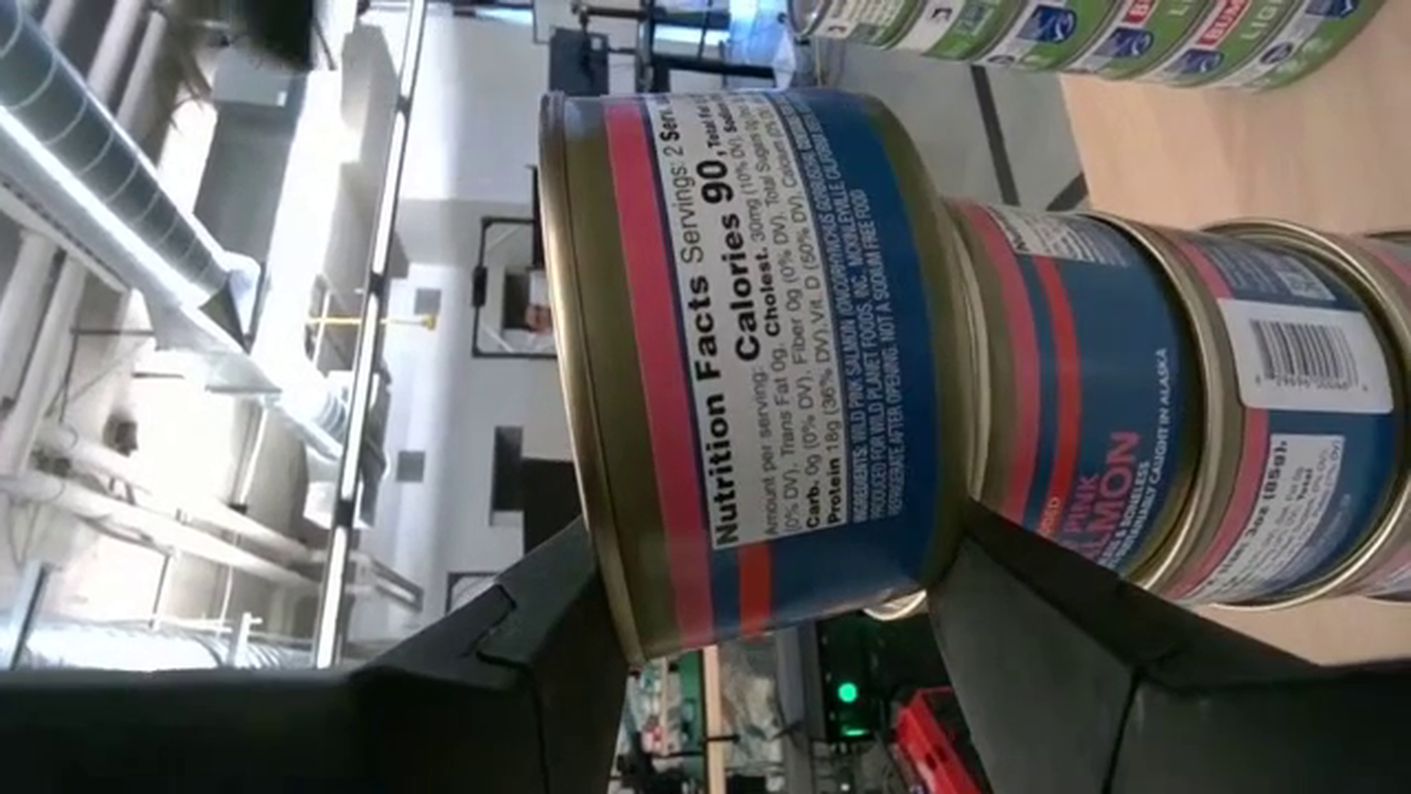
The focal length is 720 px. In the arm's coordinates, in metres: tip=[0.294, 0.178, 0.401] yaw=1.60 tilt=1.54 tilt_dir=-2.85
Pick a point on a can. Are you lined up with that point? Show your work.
Can: at (1301, 466)
Where the gripper would land if it went straight down: (1121, 559)
Error right in the picture ≈ 0.014 m
Error up in the picture ≈ 0.011 m
Picture right, in the arm's axes = (cos(yaw), sin(yaw)) = (cos(1.60), sin(1.60)) = (-0.029, 1.000)
Picture up, in the arm's axes = (-sin(yaw), cos(yaw)) = (-1.000, -0.029)
Move = error right * picture right + error up * picture up = 0.014 * (-0.029, 1.000) + 0.011 * (-1.000, -0.029) = (-0.011, 0.014) m
Target = tip + move = (0.294, 0.178) + (-0.011, 0.014) = (0.283, 0.192) m
Length of the move = sqrt((-0.011)^2 + 0.014^2) = 0.018 m
Lined up (within 0.02 m)? 0.018 < 0.02, so yes
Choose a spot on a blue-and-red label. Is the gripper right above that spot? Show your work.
Blue-and-red label: at (1090, 320)
Where the gripper would land if it went straight down: (1121, 559)
Error right in the picture ≈ 0.032 m, after correcting for the viewing angle (in raw pixels, the point is left of the landing spot)
Error up in the picture ≈ 0.018 m
Picture right, in the arm's axes = (cos(yaw), sin(yaw)) = (cos(1.60), sin(1.60)) = (-0.029, 1.000)
Picture up, in the arm's axes = (-sin(yaw), cos(yaw)) = (-1.000, -0.029)
Move = error right * picture right + error up * picture up = 0.032 * (-0.029, 1.000) + 0.018 * (-1.000, -0.029) = (-0.019, 0.031) m
Target = tip + move = (0.294, 0.178) + (-0.019, 0.031) = (0.275, 0.209) m
Length of the move = sqrt((-0.019)^2 + 0.031^2) = 0.036 m
Lined up (within 0.02 m)? 0.036 >= 0.02, so no
